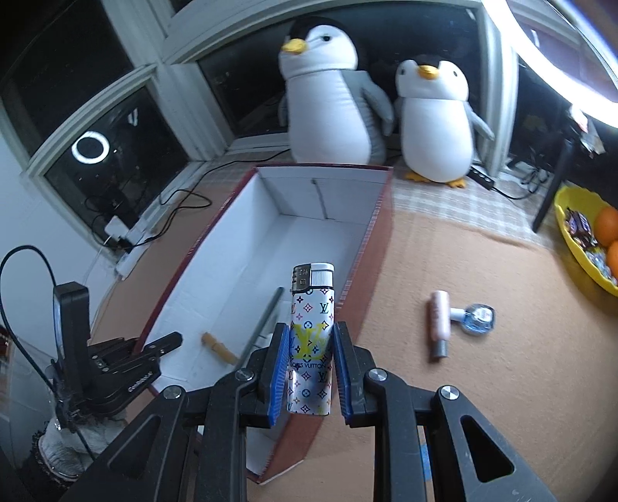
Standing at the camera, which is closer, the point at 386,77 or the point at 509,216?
the point at 509,216

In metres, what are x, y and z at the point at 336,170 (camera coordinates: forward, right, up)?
(0.270, 0.031, 0.118)

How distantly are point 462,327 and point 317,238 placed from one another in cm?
23.0

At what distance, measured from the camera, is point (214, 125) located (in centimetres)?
56.2

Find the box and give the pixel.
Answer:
[367, 247]

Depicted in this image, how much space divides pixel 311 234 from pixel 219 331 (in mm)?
191

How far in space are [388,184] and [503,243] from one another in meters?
0.200

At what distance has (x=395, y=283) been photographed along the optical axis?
0.276m

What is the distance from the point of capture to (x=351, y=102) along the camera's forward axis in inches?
11.70

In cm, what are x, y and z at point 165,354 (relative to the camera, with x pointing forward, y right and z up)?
(22.2, -16.4, -9.7)

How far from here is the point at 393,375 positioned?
76mm

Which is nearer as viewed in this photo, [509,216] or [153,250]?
[509,216]

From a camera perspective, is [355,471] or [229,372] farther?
[229,372]

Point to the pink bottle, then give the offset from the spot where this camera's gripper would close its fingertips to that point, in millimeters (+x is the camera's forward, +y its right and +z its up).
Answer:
[439,323], offset (89, 133, -21)

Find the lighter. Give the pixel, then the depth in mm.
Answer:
(311, 336), 114 mm

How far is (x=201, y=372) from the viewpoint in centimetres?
27.4

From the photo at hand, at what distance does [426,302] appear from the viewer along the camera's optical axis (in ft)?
0.824

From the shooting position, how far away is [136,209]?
524 millimetres

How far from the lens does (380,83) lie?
0.307m

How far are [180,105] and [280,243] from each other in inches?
21.11
